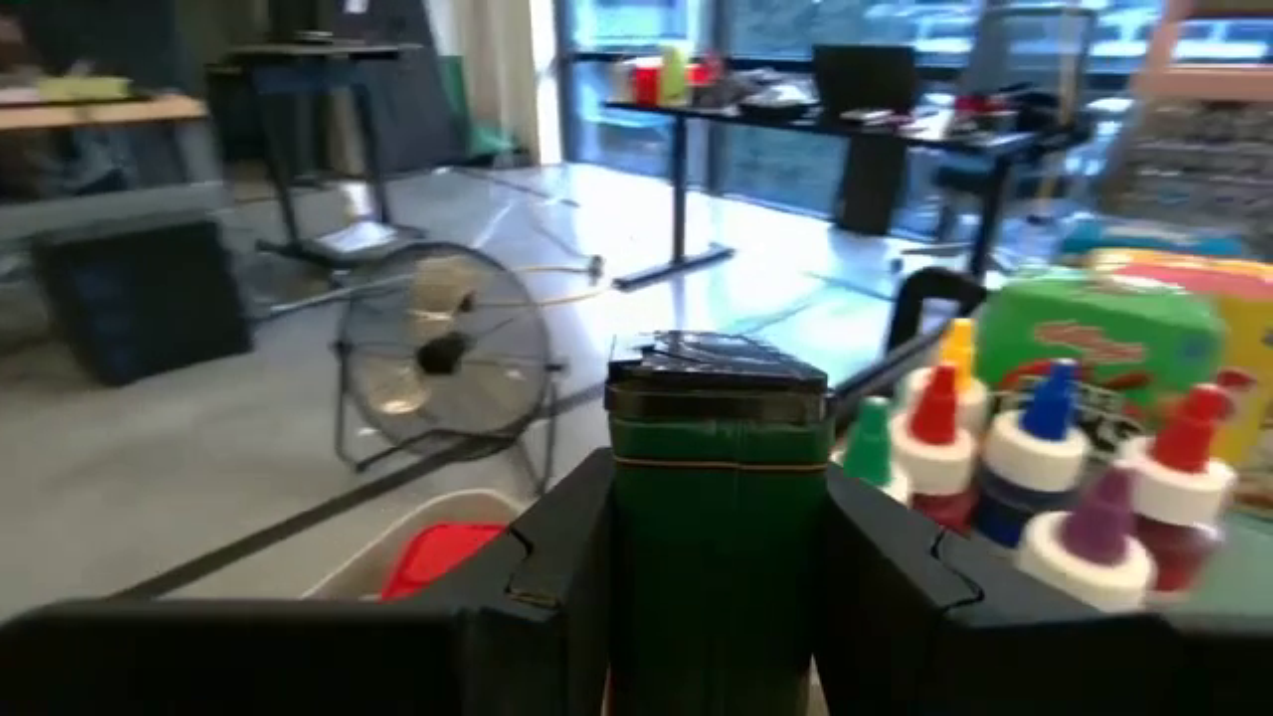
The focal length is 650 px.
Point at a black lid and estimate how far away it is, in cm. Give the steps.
Pixel: (687, 374)
Edge pixels: (610, 372), (827, 378)
Size in pixels = √((827 - 610)² + (378 - 372)²) = 217 px
True size ≈ 2.9 cm
Depth = focal length · true size / size in pixels = 650 · 2.9 / 217 = 8.7 cm
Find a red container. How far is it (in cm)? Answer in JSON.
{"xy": [448, 543], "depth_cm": 18.1}
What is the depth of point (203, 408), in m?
1.959
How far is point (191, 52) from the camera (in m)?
2.835
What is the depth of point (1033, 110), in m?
1.801
